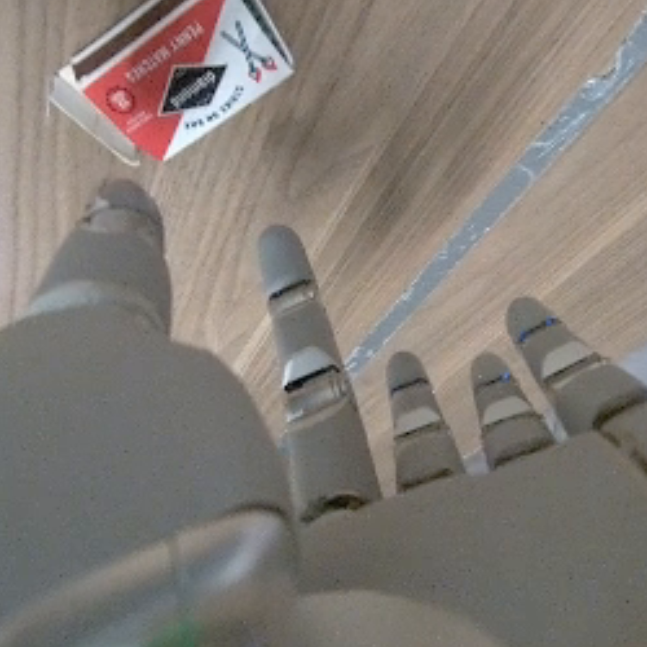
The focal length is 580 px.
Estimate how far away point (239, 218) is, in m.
0.24
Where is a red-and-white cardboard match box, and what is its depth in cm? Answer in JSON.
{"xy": [190, 60], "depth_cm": 16.9}
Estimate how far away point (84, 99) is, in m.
0.18
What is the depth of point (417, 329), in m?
0.36
